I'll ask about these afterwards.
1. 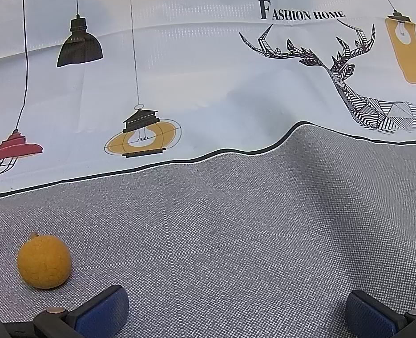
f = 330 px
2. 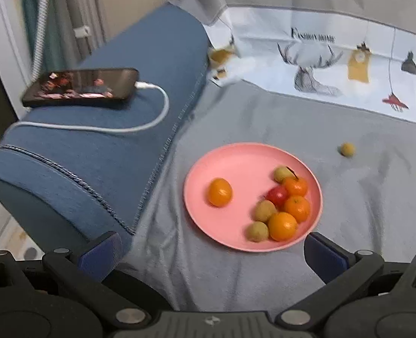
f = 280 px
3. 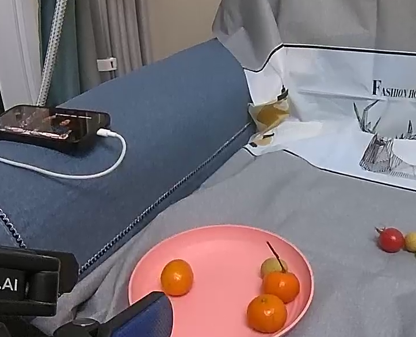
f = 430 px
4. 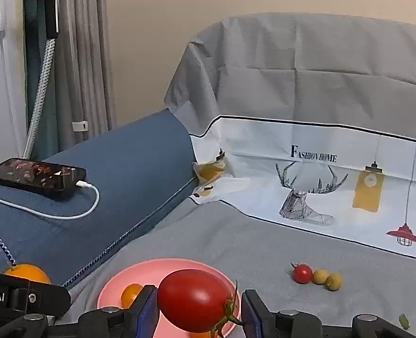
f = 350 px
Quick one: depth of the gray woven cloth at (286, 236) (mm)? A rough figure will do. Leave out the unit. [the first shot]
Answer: 167
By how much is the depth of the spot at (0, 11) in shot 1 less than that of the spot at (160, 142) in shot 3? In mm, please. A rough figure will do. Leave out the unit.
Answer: 261
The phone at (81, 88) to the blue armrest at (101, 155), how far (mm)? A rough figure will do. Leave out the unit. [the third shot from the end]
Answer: 110
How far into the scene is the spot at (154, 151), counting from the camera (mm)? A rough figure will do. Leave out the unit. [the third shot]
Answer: 567
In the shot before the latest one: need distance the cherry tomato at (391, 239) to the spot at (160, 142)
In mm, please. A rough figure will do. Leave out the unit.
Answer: 324
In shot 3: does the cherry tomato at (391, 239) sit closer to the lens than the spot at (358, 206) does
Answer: Yes
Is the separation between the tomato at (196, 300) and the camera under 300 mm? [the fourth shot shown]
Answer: Yes
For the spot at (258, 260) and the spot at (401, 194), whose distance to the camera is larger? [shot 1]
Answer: spot at (401, 194)
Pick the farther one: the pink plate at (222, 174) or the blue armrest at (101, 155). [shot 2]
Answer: pink plate
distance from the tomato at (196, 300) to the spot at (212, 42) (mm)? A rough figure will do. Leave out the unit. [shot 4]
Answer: 825
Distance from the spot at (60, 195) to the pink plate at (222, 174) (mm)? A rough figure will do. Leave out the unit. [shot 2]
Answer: 255
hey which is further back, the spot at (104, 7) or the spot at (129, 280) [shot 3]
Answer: spot at (104, 7)
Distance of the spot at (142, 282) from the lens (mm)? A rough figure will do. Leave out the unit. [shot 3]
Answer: 466
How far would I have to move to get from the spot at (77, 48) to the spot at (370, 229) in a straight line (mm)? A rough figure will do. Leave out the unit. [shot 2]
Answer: 905
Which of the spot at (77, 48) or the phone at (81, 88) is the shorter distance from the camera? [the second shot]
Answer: phone at (81, 88)
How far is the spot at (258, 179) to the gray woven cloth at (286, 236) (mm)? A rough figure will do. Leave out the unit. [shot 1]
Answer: 54
